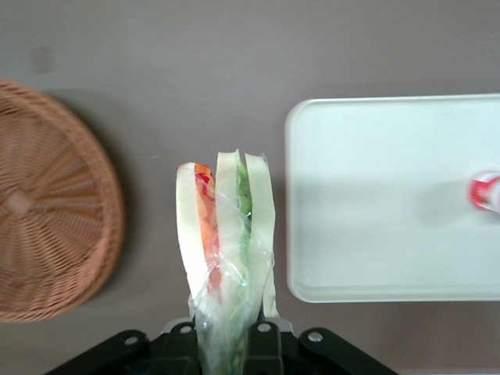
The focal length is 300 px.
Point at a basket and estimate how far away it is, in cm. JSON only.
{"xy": [61, 206], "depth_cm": 38.6}
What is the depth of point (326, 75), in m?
0.359
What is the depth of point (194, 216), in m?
0.145
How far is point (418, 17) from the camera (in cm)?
34.3
